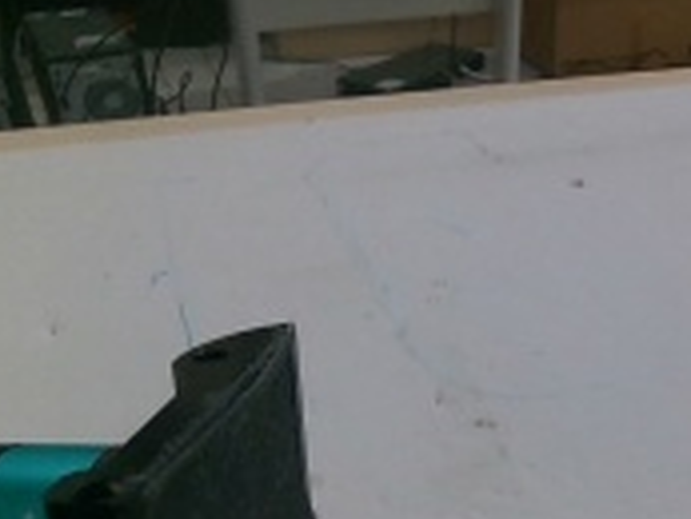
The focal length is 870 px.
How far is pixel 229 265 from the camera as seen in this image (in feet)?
0.897

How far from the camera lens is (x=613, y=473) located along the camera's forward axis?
180mm

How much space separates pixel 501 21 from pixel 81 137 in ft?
5.480

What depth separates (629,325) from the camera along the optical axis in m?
0.231

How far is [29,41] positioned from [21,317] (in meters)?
1.447

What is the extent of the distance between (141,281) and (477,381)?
0.354 ft

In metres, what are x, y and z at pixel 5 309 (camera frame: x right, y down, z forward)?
(-0.090, 0.014, 0.260)

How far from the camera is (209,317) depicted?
0.815 ft

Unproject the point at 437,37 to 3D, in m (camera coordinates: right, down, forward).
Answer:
(0.253, -0.589, 2.361)

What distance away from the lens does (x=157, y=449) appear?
0.244 feet

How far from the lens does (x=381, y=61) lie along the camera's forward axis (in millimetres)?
2390

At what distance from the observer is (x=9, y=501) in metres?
0.083

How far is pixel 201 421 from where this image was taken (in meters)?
0.079

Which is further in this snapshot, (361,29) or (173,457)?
(361,29)

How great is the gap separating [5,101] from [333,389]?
52.24 inches

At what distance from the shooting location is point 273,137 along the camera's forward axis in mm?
364

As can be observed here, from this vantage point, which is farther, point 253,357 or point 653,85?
point 653,85

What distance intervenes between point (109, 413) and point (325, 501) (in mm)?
61

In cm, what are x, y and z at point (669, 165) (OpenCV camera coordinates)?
(12.5, -3.7, 32.4)

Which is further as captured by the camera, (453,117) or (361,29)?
(361,29)

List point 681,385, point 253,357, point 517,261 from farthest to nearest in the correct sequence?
point 517,261 → point 681,385 → point 253,357

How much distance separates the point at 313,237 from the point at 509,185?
7.7 cm

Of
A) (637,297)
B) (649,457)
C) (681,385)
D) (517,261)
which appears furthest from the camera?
(517,261)
